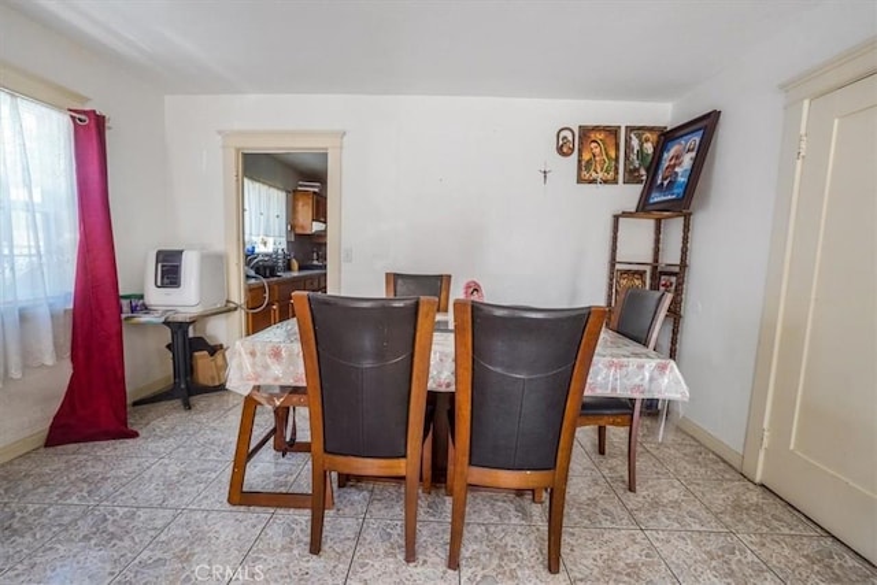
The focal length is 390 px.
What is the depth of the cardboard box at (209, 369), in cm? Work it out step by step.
Edges: (217, 347), (217, 386)
Physical size ≈ 29.8 cm
Size in pixels = 386 - 347 = 39 px
Distance from the camera = focal length * physical size / size in pixels = 390 * 29.8 / 39 = 298.0 cm
